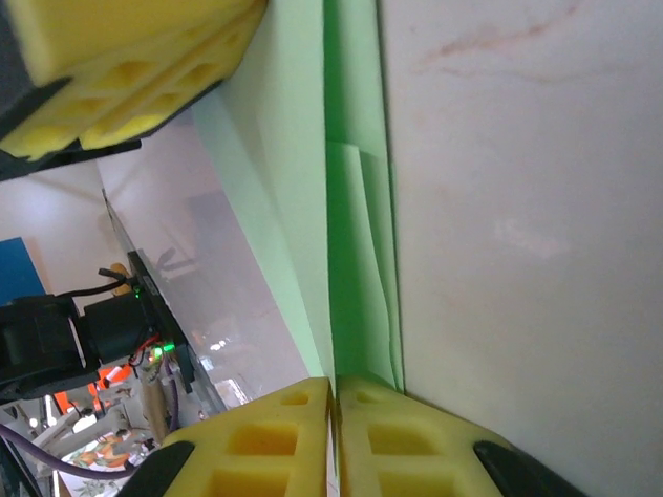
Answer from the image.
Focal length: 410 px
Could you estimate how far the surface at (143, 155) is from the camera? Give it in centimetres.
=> 25.0 cm.
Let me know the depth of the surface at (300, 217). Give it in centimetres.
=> 9.4 cm.
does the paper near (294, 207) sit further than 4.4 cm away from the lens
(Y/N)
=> Y.
